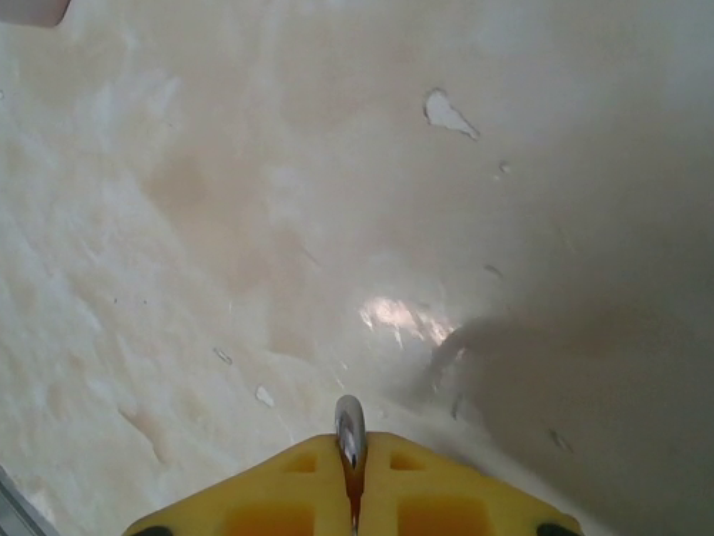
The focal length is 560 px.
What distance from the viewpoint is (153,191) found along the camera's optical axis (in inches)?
5.92

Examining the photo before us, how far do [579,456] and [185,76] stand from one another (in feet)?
0.386

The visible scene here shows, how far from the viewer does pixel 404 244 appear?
0.347 feet

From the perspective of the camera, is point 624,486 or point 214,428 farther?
point 214,428

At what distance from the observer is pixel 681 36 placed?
0.242 ft

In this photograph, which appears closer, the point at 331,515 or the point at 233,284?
the point at 331,515

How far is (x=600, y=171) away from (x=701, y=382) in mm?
33

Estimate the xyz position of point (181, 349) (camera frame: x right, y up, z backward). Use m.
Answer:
(-0.049, -0.023, -0.155)

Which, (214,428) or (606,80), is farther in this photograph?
(214,428)

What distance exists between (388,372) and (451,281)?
25mm

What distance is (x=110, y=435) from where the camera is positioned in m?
0.189

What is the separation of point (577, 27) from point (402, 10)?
1.21 inches

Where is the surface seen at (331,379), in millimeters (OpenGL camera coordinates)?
(-6, -24, -123)

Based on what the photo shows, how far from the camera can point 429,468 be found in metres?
0.079

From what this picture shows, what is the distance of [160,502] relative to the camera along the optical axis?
17.7 centimetres

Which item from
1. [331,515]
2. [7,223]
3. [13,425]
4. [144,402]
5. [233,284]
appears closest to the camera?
[331,515]

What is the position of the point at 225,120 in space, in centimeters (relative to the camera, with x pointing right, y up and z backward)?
(-3.0, 3.4, -12.8)

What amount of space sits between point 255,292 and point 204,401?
0.133 feet

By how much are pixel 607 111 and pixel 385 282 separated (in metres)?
0.049

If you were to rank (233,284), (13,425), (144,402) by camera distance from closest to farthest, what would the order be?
(233,284), (144,402), (13,425)

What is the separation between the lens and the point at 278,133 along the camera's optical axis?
0.120 m

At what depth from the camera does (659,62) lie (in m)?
0.076

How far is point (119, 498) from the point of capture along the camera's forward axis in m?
0.194
